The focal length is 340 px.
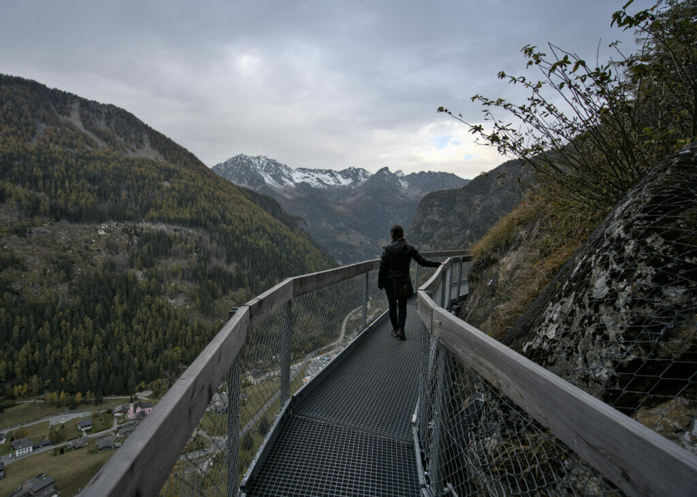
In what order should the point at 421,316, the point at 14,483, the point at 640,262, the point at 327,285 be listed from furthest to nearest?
the point at 14,483, the point at 327,285, the point at 421,316, the point at 640,262

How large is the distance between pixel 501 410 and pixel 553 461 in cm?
34

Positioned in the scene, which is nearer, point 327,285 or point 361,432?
point 361,432

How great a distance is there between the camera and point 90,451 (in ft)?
176

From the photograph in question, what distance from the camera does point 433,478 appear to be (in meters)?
2.52

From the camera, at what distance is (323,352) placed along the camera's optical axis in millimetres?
4926

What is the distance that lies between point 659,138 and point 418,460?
3.71 meters

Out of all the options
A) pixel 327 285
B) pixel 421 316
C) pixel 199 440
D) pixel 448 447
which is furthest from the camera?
pixel 327 285

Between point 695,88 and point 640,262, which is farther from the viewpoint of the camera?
point 695,88

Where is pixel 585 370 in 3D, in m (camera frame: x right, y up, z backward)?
(1.39, -0.72, -1.98)

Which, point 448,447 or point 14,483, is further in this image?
point 14,483

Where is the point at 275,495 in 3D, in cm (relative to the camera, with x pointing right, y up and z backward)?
(-56, -189, -257)

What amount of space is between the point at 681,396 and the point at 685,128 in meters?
3.18

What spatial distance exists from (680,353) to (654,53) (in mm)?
3985

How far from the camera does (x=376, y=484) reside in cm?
273

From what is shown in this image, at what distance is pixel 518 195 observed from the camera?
8.37m

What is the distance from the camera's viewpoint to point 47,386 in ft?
259

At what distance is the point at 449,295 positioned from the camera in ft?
24.5

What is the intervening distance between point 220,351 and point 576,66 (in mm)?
3766

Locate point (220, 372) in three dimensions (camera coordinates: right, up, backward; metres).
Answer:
(-0.67, -0.65, -1.76)

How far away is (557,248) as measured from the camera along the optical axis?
4.58 metres

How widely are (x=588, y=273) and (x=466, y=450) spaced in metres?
1.54

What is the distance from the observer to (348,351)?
5.31m
